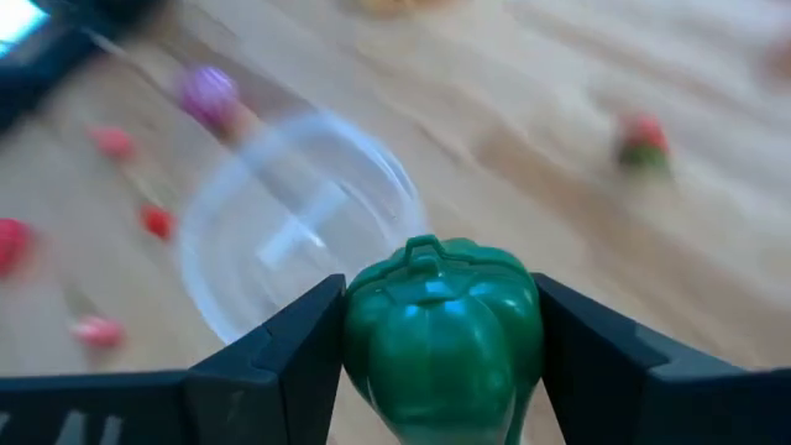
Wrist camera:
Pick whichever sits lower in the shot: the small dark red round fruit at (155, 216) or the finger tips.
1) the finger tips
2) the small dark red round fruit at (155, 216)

1

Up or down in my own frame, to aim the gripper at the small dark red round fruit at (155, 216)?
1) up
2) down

2

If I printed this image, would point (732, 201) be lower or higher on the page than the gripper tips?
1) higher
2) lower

1

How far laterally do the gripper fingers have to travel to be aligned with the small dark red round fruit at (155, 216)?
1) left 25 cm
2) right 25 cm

1

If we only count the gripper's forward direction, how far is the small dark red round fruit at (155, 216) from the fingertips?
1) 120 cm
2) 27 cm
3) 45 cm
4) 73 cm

2

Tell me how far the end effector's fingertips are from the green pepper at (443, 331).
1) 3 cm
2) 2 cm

1

